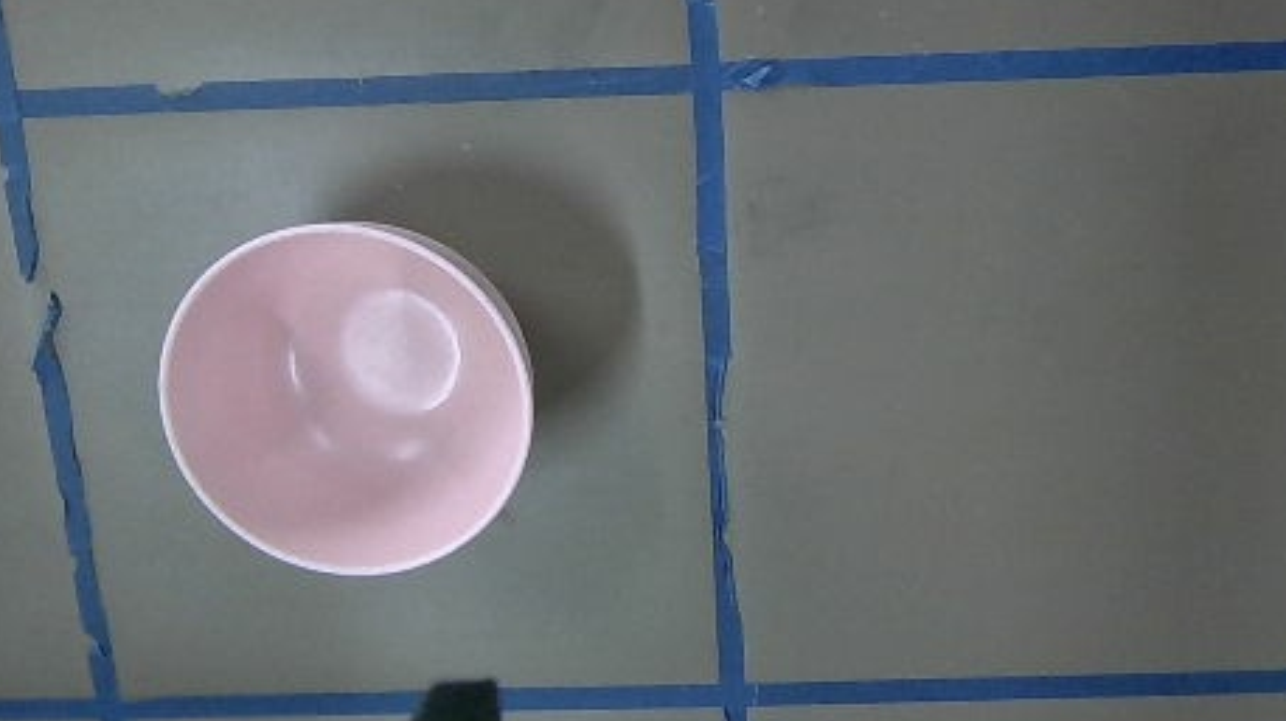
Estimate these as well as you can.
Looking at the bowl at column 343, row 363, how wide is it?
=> Approximately 0.116 metres
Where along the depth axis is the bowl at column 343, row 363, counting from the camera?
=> Approximately 0.464 metres
